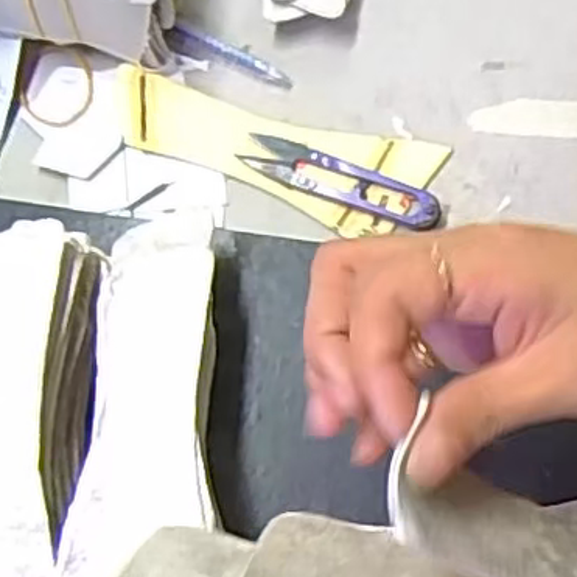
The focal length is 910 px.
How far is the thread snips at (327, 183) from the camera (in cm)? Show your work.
Edges: (250, 137), (443, 212)
Actual size ≈ 9.9 cm
Apparent size = √((443 - 250)² + (212 - 137)²) = 207 px
Distance = focal length · actual size / apparent size = 910 · 9.9 / 207 = 43.5 cm
